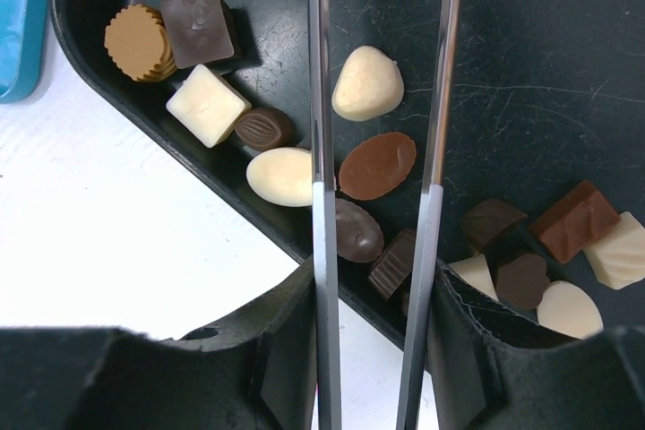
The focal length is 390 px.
**With a horizontal ruler's zero at the left edge of the photo, which has the smaller reading, the teal lid at 30,26 or the brown chocolate at 581,217?**
the teal lid

**Which appears later when sweeping across the photo from left to right, the teal lid at 30,26 or the white square at 207,105?**
the white square

**Reading the scene left to right like a line of text, which comes first, the white square at 207,105 or the brown chocolate at 581,217?**
the white square

**If a banner gradually covered the image from the top down, which of the brown chocolate at 581,217 or the teal lid at 30,26 would be hidden first?**
the teal lid

